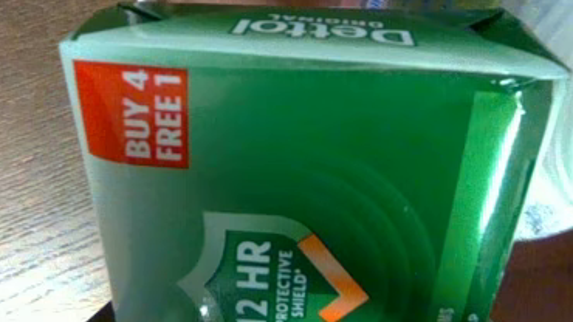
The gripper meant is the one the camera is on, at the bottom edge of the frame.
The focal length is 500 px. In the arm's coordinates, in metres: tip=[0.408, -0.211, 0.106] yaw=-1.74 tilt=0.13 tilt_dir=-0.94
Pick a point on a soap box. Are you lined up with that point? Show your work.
Soap box: pixel (313, 138)
Where the gripper would land: (266, 120)
Gap right in the picture ~ 0.000 m
Gap up in the picture ~ 0.046 m, ignoring height (the point only appears below the landing spot because of the viewpoint)
Picture right, in the arm's axes = (cos(yaw), sin(yaw)) = (cos(-1.74), sin(-1.74)) = (-0.168, -0.986)
Picture up, in the arm's axes = (-sin(yaw), cos(yaw)) = (0.986, -0.168)
Move = gap right * picture right + gap up * picture up = 0.000 * (-0.168, -0.986) + 0.046 * (0.986, -0.168) = (0.045, -0.008) m
Goal = tip + move = (0.408, -0.211) + (0.045, -0.008) = (0.453, -0.219) m
Length of the move = sqrt(0.045**2 + (-0.008)**2) = 0.046 m
Lined up (within 0.02 m)? 0.046 >= 0.02, so no
